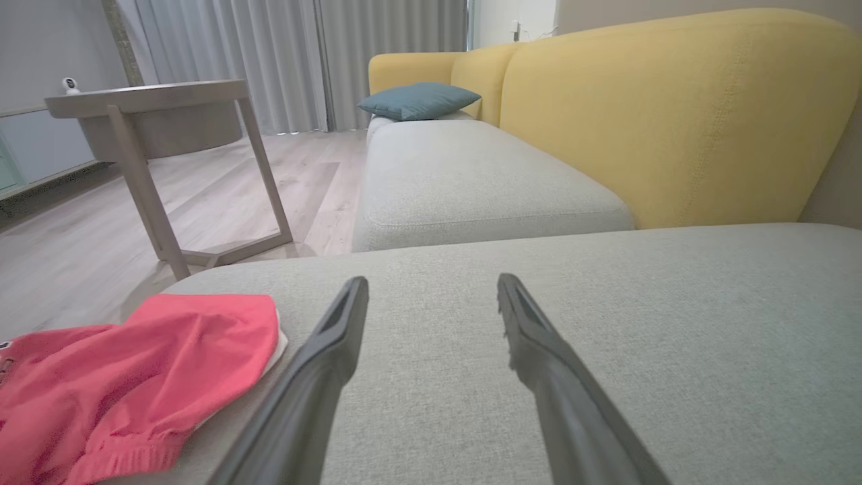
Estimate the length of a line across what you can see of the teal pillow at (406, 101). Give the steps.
Real size ~ 65.7 cm
Edge pixels: (357, 106), (480, 96)
Size in the image = sqrt((480 - 357)**2 + (106 - 96)**2) = 123 px
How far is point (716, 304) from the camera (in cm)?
30.0
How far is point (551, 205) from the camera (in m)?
0.636
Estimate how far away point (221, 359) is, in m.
0.242
